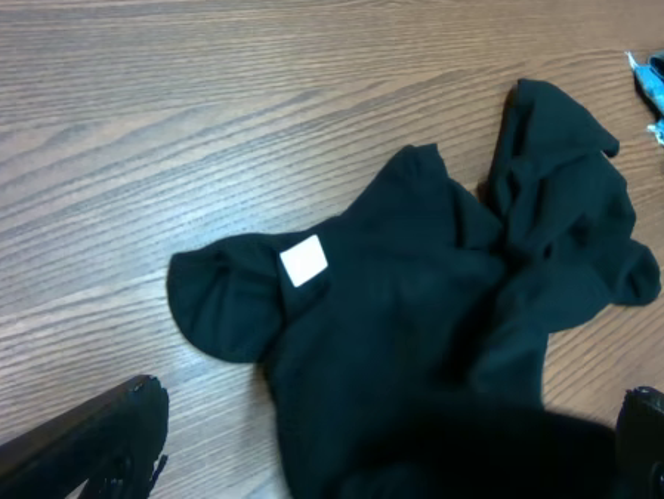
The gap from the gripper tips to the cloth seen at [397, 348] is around 0.315 m.
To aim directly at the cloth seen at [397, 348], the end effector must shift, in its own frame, down.
